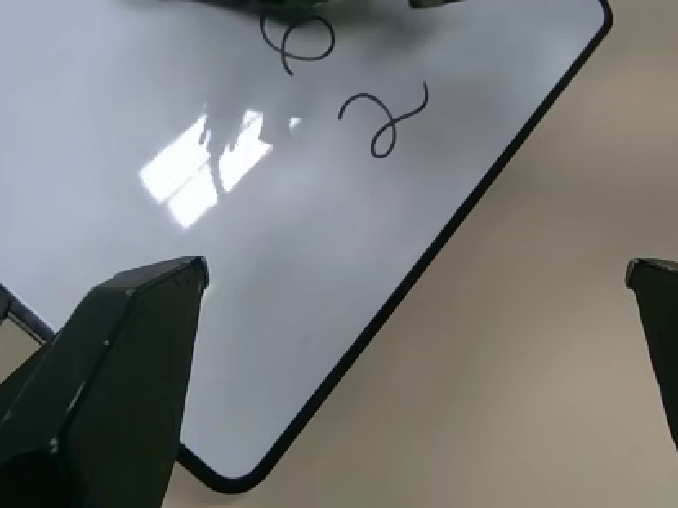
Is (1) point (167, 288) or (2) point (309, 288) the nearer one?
(1) point (167, 288)

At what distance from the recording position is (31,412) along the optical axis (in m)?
0.06

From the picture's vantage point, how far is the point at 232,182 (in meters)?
0.22

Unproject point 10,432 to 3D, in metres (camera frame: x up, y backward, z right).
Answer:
(-0.017, -0.062, -0.031)

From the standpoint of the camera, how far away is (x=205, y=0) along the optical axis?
21.9cm

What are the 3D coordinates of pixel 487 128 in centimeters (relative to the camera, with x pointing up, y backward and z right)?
(5.1, -25.9, 6.1)

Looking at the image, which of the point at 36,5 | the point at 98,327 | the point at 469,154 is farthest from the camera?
the point at 469,154

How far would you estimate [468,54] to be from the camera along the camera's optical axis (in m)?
0.26

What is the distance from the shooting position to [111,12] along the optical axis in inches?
8.21

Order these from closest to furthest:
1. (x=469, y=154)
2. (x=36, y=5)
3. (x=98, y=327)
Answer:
(x=98, y=327) → (x=36, y=5) → (x=469, y=154)

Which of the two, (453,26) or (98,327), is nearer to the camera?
(98,327)

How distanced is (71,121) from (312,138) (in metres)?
0.08

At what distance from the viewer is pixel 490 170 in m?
0.26

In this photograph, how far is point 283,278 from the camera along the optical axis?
0.22 m

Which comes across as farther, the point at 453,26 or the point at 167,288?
the point at 453,26

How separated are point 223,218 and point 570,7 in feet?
0.63

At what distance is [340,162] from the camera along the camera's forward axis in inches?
9.12

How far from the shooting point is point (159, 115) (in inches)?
8.25

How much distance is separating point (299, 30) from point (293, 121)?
35 millimetres

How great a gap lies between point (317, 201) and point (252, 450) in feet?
0.28

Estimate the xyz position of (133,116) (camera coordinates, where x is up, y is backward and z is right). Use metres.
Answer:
(0.044, -0.207, -0.065)

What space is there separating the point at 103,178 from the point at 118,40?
0.153 ft

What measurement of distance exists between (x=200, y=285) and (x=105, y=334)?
1.38 inches
